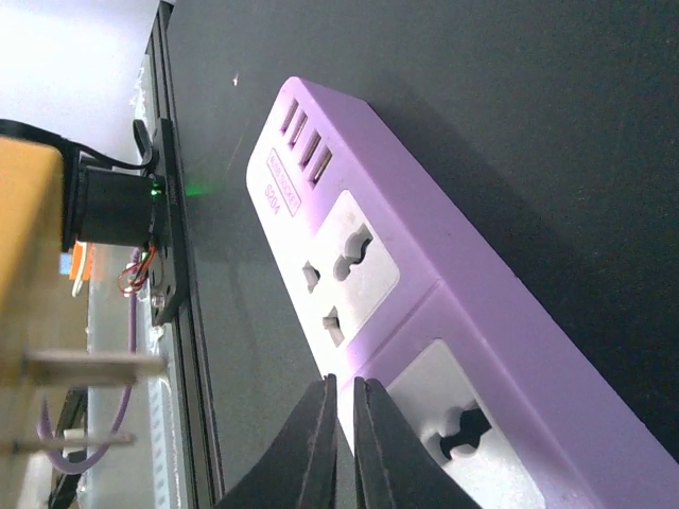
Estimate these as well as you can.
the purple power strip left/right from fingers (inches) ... right 1.4
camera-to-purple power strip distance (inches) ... 2.5
